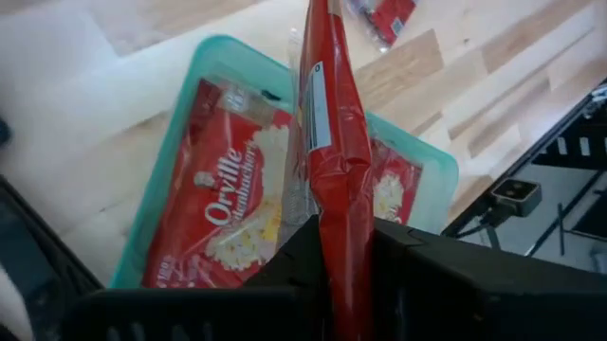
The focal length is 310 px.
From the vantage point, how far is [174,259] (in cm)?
20.7

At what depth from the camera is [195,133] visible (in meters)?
0.212

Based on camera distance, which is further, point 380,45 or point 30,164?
point 380,45

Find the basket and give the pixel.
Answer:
(438, 170)

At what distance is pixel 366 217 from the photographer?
0.248 ft

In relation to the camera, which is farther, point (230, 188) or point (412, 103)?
point (412, 103)

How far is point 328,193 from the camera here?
7.8cm

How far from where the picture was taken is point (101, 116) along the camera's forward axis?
0.649ft

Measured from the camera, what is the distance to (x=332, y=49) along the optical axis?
0.089 metres

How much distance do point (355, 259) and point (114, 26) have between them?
0.217 metres

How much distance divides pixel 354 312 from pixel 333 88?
5.8cm

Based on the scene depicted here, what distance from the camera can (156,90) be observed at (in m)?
0.214

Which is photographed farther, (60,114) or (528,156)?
(528,156)

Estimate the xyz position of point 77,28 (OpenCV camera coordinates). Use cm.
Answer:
(-14.0, -8.9, 18.6)

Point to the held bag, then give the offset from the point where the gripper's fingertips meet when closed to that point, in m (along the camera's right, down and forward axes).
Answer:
(332,124), offset (-0.003, -0.032, -0.027)

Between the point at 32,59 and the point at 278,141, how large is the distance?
0.155 metres

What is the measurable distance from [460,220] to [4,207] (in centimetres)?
45.7

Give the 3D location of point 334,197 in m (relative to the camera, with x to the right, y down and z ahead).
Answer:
(0.007, 0.006, 0.077)

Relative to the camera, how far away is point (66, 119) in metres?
0.189
